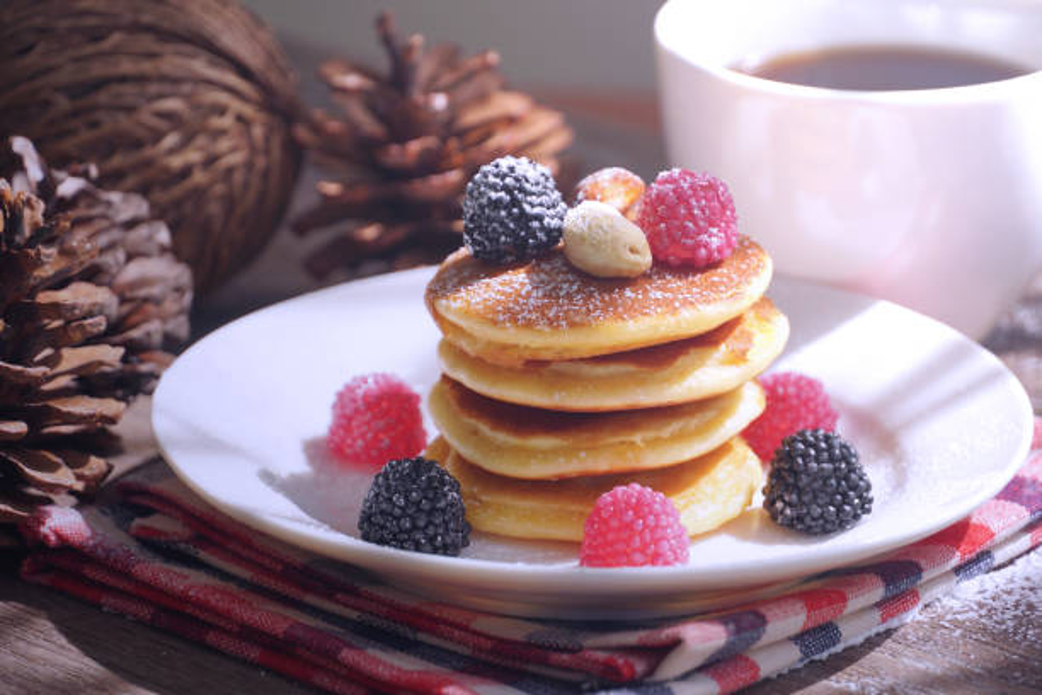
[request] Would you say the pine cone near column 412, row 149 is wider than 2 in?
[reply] Yes.
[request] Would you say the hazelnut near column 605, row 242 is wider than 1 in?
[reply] No.
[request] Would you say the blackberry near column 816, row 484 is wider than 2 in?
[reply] No.
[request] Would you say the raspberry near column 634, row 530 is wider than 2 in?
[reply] No.
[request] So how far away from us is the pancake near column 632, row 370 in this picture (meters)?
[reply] 0.389
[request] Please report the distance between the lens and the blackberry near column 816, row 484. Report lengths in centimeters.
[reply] 38.6
